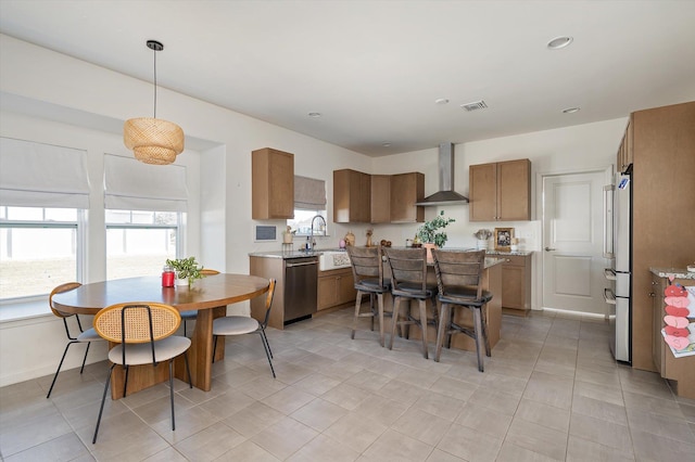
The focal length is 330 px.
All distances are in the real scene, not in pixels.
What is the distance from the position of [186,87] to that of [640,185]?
14.6ft

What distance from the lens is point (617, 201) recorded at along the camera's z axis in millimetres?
3045

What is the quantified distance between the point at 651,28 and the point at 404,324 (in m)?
3.20

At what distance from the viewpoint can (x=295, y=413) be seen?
2260mm

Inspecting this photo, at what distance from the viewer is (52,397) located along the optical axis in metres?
2.49

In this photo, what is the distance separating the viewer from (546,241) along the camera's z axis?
5.14 m

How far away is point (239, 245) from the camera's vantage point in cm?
435

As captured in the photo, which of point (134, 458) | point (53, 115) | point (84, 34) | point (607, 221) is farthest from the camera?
point (607, 221)

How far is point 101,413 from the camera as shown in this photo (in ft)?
6.84

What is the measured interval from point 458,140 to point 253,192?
139 inches

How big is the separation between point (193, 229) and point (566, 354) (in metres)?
4.56

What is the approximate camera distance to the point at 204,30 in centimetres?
252

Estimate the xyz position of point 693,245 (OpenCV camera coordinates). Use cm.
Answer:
(282, 12, 267)

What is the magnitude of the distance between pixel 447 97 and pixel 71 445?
4.38 meters

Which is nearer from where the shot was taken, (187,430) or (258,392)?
(187,430)

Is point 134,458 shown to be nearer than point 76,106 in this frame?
Yes

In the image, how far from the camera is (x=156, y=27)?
247 centimetres

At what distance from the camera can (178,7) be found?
2250mm

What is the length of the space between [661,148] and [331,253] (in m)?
3.72

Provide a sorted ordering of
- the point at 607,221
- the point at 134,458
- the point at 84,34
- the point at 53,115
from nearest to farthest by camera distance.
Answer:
1. the point at 134,458
2. the point at 84,34
3. the point at 53,115
4. the point at 607,221

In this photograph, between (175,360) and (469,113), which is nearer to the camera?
(175,360)

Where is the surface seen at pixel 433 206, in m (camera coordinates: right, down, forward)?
(1.62, -0.46, 6.13)

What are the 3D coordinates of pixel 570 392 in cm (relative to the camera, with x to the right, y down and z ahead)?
(173, 125, 254)
